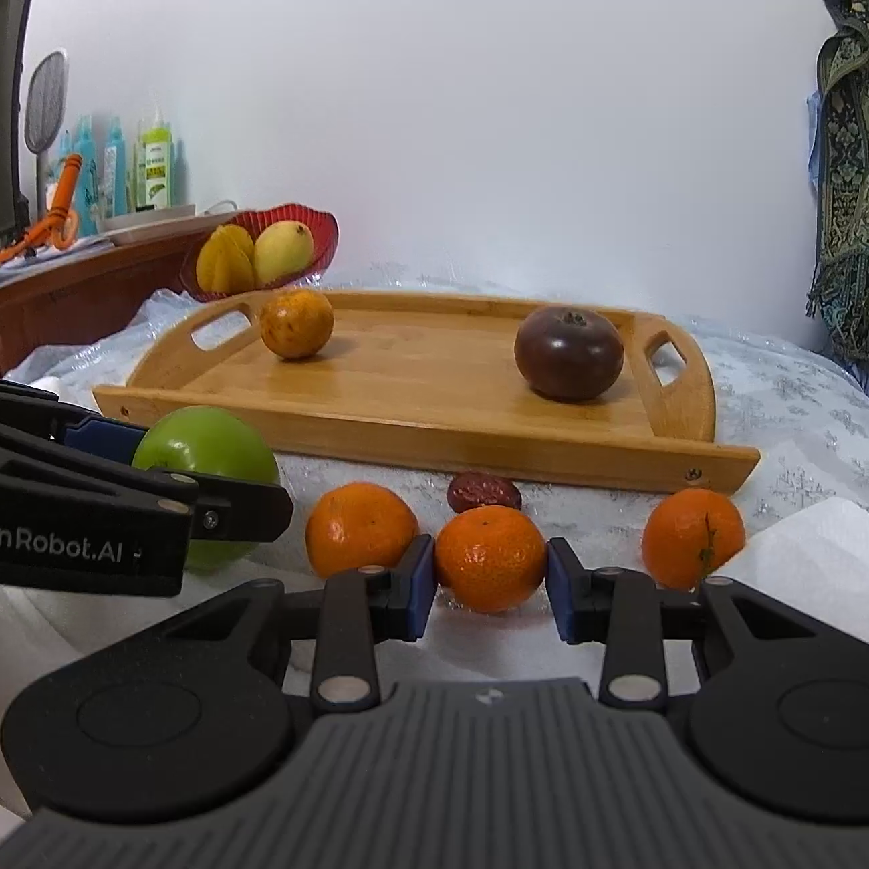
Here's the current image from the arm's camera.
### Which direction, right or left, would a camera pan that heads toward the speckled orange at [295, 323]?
Left

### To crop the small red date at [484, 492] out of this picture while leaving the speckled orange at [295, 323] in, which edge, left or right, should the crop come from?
Right

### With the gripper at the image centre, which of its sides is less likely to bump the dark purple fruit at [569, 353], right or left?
Left

